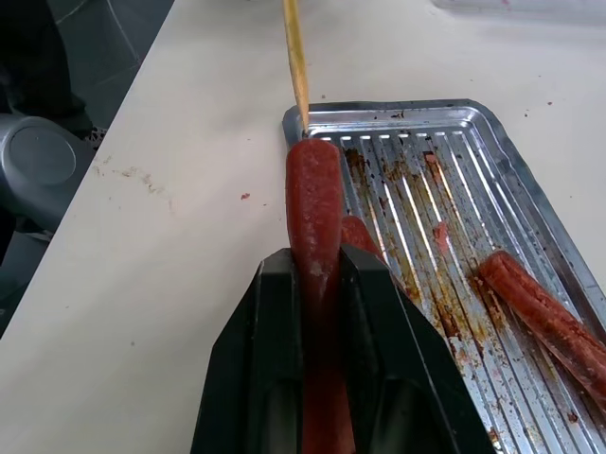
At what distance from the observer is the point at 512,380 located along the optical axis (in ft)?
0.542

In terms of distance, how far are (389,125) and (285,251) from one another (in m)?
0.167

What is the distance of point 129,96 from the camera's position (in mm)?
227

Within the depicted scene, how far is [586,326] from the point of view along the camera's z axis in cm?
18.0

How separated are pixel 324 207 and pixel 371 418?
1.81 inches

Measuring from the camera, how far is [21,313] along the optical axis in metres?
0.153

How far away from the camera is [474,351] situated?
17.0cm

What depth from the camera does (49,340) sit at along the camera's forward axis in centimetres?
15.0

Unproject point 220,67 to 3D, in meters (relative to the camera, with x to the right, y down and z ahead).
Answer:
(-0.051, -0.106, 0.247)

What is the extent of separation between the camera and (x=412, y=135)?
0.230m

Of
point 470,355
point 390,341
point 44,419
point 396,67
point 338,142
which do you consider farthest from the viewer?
point 396,67

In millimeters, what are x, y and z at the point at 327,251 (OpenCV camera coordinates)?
(7, 6, 85)

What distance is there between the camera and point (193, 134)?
0.712ft

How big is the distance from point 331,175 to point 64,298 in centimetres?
13.4

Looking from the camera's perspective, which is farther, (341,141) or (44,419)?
(341,141)

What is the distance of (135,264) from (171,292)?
23 millimetres

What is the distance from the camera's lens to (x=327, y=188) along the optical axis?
91 mm

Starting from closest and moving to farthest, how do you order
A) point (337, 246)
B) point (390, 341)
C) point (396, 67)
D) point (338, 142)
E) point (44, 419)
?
point (390, 341), point (337, 246), point (44, 419), point (338, 142), point (396, 67)

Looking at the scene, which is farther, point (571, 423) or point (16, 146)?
point (16, 146)

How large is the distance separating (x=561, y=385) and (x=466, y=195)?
0.340 ft

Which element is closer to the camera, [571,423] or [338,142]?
[571,423]

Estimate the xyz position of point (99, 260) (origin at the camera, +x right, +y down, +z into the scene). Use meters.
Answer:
(-0.091, 0.016, 0.171)

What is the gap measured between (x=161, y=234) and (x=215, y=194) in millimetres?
35
